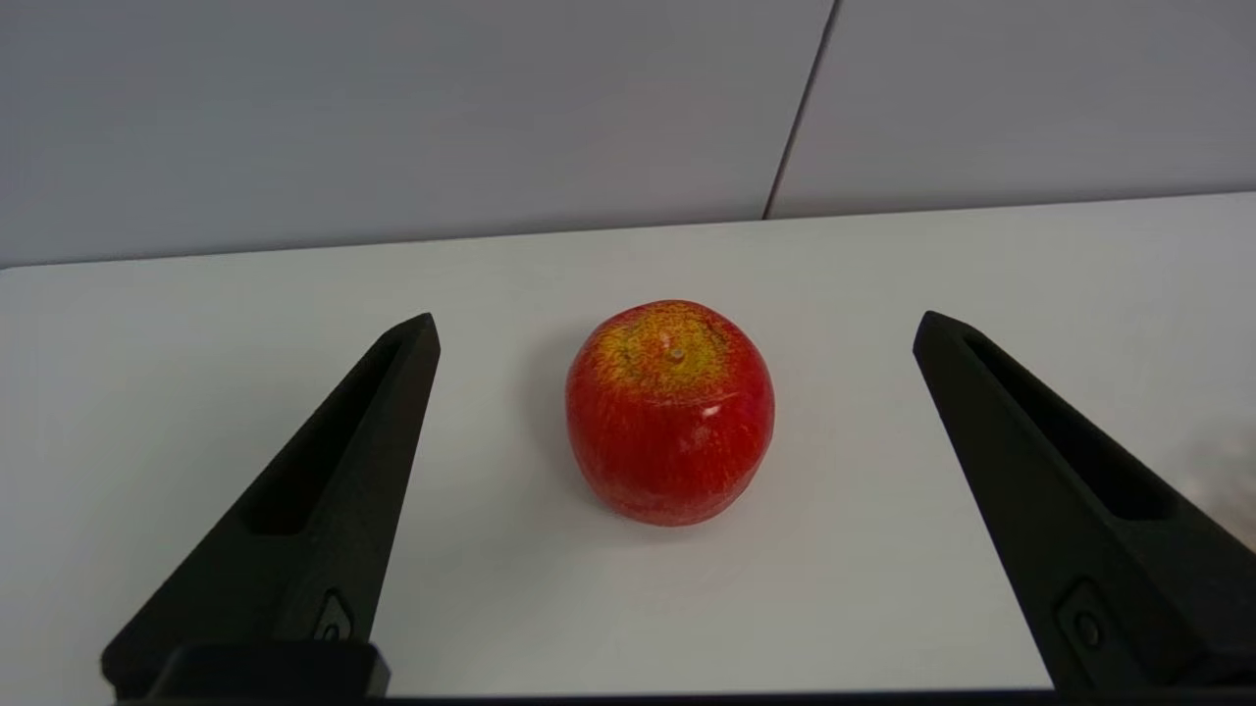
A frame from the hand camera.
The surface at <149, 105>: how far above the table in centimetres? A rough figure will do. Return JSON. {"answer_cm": 8}
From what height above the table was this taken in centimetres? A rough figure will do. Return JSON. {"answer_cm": 26}
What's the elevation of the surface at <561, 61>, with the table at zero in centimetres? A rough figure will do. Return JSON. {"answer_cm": 10}
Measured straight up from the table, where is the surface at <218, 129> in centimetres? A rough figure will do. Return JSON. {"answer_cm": 7}
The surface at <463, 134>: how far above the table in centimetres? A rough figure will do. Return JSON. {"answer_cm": 6}
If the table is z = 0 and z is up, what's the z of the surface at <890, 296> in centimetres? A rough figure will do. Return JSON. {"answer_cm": 0}
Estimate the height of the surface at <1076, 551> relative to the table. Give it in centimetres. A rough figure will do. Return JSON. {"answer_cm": 18}
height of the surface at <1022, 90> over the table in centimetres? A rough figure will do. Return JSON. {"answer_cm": 8}
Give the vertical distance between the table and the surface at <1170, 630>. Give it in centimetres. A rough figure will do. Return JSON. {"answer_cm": 19}
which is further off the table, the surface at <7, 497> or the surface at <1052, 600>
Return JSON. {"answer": "surface at <1052, 600>"}
